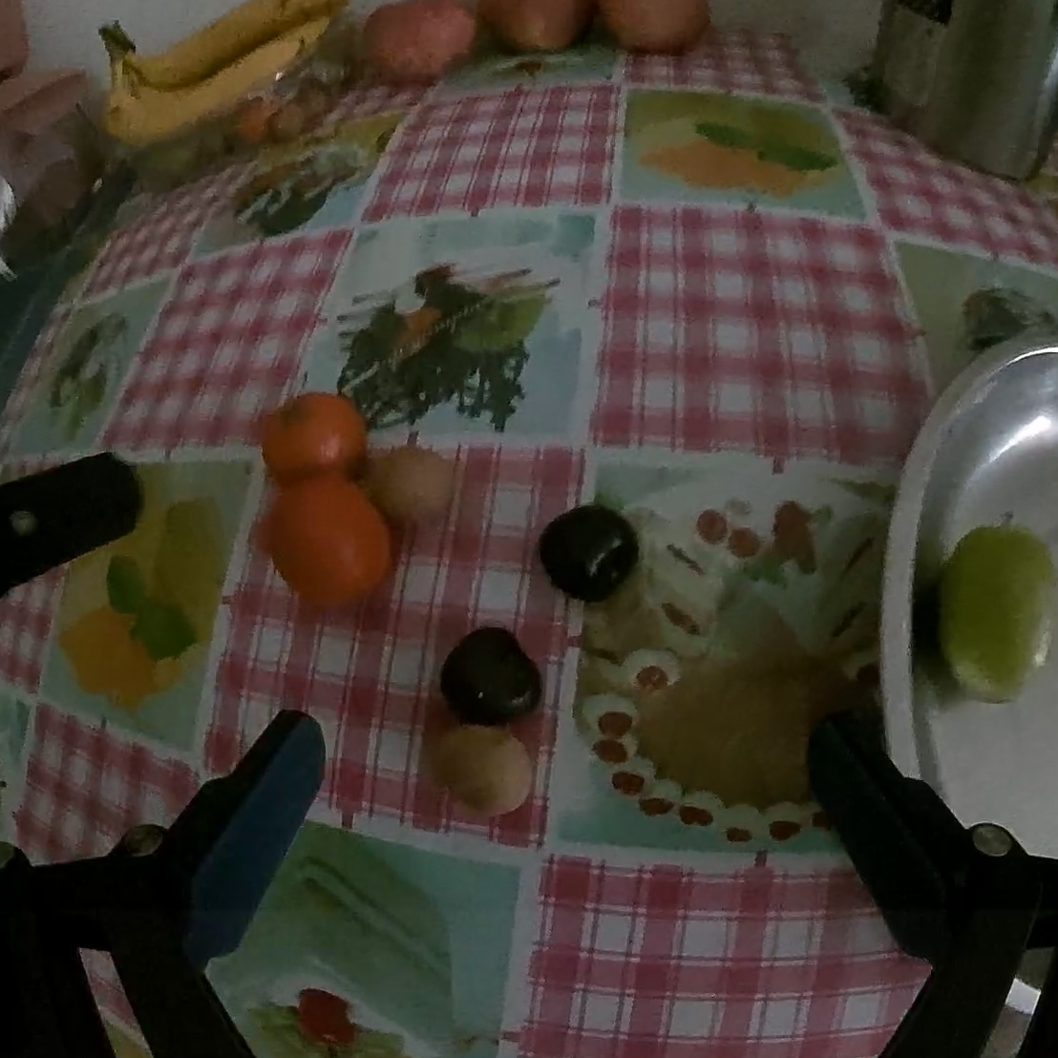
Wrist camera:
How far back from the lens is the pale brown round fruit seen at [412, 482], in inches? Answer: About 6.7 in.
Tell me the width of the dark plum in the real world. Measure in inches. Answer: Approximately 1.0 in.
I want to know how far the pale brown round fruit seen at [412, 482] is from the green fruit seen at [995, 616]. Measure in inches. Answer: Just about 6.7 in.
How far is the dark plum seen at [491, 675] from the small tan fruit seen at [484, 769], in inches? Answer: I'd say 1.0 in.
